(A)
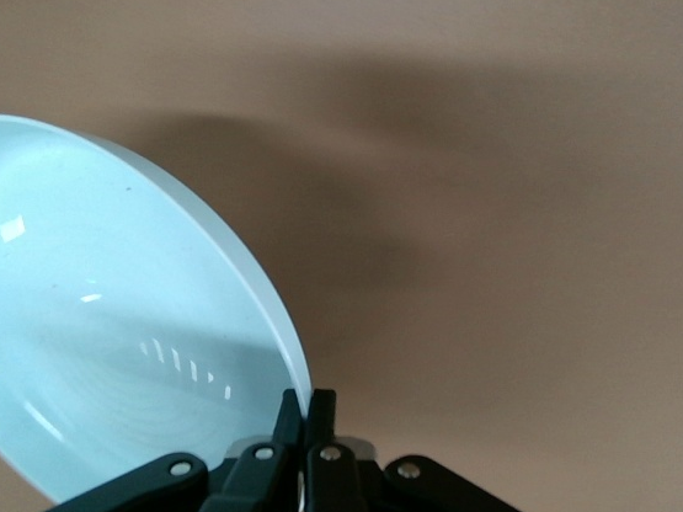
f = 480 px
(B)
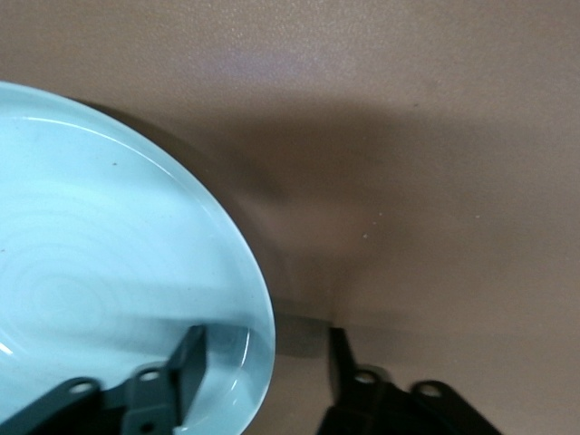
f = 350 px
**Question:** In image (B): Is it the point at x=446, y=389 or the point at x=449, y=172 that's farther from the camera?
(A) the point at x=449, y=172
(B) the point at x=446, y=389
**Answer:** A

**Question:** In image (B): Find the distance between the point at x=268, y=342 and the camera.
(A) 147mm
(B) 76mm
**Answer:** A

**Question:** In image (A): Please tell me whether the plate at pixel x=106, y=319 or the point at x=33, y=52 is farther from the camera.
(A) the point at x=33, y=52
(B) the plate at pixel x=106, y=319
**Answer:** A

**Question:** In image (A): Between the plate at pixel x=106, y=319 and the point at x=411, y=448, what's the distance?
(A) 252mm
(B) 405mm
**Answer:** A

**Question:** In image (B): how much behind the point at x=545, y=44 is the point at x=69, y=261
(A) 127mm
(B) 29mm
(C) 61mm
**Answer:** B

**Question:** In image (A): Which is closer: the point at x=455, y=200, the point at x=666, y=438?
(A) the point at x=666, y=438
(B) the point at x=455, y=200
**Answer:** B

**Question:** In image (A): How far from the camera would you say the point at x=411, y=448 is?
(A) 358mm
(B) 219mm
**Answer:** A

